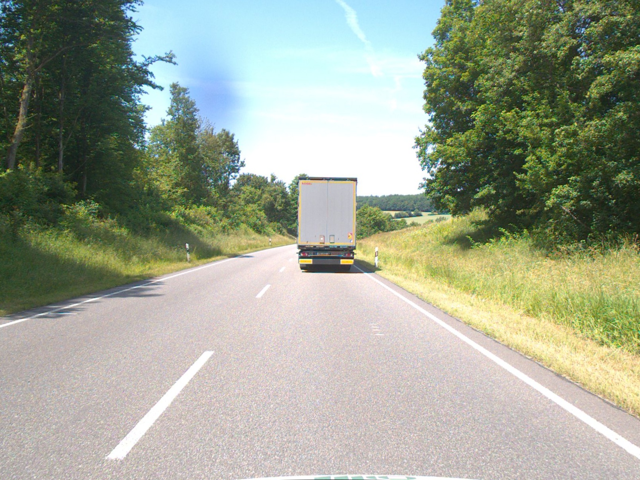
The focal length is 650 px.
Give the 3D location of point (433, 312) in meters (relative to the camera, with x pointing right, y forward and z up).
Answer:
(2.38, 13.50, -1.45)

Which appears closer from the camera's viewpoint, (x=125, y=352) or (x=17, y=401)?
(x=17, y=401)

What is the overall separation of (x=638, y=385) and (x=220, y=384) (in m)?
4.24

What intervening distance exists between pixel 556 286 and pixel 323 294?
6.11 meters

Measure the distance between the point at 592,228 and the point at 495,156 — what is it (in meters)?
13.2

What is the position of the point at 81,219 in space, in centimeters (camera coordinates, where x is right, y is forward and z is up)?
(-1387, 3789, 114)

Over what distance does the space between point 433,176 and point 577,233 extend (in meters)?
19.8

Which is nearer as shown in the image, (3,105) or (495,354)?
(495,354)

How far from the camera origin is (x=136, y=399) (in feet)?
20.1

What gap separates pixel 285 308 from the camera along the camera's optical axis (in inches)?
556

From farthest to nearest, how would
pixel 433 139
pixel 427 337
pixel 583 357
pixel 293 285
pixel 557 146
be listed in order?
pixel 433 139
pixel 557 146
pixel 293 285
pixel 427 337
pixel 583 357

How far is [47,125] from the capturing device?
171ft

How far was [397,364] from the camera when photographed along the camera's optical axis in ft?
25.9

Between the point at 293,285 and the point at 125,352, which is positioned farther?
the point at 293,285

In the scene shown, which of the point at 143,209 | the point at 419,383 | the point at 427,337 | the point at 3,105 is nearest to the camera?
the point at 419,383

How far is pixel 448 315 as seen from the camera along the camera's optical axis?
42.9ft

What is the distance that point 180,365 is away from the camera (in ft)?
25.6

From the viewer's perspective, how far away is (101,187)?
171 ft

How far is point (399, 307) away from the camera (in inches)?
568

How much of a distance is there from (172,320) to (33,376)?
189 inches

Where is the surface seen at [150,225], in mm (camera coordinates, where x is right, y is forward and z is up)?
(-13385, 51320, 1126)

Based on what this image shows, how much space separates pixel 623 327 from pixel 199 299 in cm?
961

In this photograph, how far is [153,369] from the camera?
7.44m
